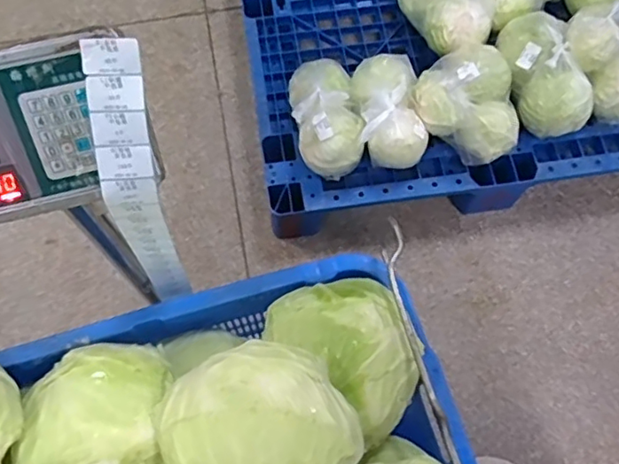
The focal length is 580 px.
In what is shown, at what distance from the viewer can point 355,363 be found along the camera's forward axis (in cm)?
64.2

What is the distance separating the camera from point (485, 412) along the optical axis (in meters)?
1.15

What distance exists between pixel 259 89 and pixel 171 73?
0.30 metres

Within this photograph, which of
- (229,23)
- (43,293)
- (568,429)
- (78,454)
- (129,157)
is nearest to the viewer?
(129,157)

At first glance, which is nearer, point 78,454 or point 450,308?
point 78,454

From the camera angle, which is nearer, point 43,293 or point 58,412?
point 58,412

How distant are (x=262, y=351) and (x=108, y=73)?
0.985 feet

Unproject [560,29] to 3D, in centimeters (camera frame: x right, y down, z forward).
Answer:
(50.3, -40.5, 115.4)

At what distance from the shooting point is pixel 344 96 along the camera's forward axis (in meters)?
1.11

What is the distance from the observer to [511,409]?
3.805 ft

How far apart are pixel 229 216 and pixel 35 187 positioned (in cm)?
78.1

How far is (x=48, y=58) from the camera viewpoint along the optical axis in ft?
1.67

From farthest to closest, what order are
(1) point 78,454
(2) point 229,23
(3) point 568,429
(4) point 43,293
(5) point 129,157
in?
(2) point 229,23
(4) point 43,293
(3) point 568,429
(1) point 78,454
(5) point 129,157

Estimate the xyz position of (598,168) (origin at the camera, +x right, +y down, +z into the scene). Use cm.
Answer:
(59.0, -13.0, 118.0)

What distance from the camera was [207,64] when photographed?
1.49 metres

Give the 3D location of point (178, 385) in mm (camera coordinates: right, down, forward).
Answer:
(-135, 159, 597)

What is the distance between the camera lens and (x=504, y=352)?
3.915ft

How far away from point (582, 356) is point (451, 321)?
273 mm

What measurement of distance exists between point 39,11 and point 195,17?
416 mm

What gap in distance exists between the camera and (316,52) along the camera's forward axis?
132.7 centimetres

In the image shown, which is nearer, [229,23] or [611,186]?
[611,186]

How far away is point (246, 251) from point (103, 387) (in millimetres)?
666

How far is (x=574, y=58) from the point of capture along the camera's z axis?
1.11 m
